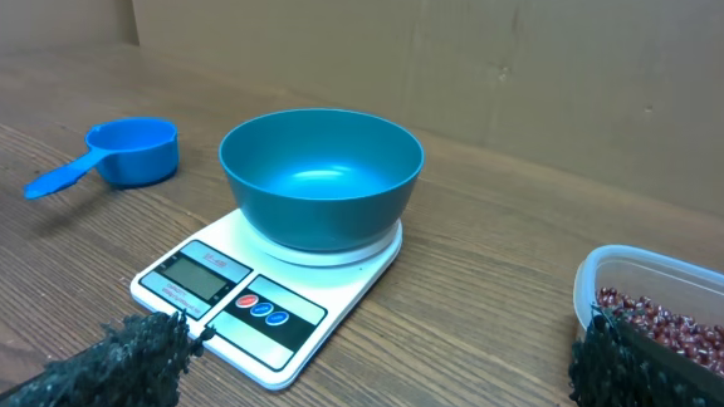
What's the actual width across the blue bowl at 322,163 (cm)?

The blue bowl at 322,163: about 13.4 centimeters.

